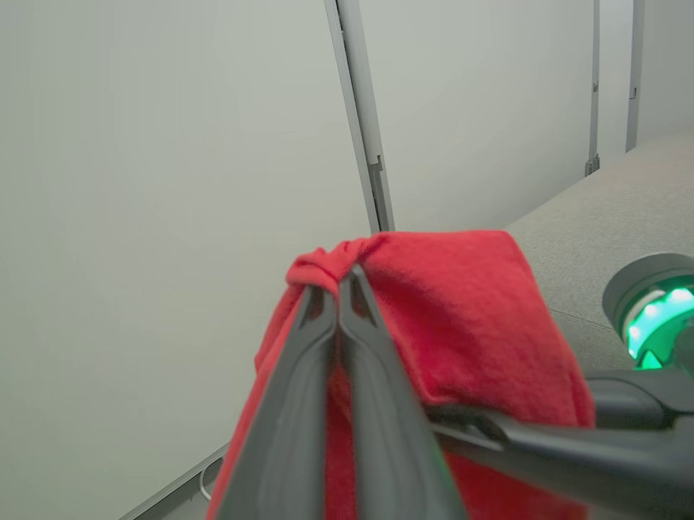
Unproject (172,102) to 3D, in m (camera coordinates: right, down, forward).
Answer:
(-0.266, -0.240, 0.526)

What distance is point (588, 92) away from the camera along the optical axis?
131.2cm

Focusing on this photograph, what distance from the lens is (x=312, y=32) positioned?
2.061 ft

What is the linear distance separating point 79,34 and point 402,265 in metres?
0.589

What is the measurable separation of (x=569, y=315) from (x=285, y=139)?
531 millimetres

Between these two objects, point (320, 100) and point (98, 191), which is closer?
point (98, 191)

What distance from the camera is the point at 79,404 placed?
546 mm

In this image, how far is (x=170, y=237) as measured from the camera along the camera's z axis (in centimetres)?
57.1

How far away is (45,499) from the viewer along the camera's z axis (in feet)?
1.790

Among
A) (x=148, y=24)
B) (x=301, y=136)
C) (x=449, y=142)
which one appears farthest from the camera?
(x=449, y=142)

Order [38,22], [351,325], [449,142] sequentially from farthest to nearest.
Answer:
[449,142] > [38,22] > [351,325]

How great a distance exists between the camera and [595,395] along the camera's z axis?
0.092 m

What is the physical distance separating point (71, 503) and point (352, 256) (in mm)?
773

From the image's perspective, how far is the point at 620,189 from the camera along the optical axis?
0.664 meters

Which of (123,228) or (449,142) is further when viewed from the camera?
(449,142)

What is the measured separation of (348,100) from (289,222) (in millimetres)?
276

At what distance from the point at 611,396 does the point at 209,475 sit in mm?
830

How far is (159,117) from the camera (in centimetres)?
52.1

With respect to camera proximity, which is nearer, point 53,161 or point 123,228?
point 53,161

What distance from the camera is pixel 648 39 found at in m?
1.194

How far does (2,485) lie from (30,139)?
51.3cm

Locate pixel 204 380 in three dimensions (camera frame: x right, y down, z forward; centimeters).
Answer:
(-26.4, 22.6, 66.3)

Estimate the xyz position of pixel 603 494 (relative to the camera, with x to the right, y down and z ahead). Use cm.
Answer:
(5.7, 5.2, 7.7)
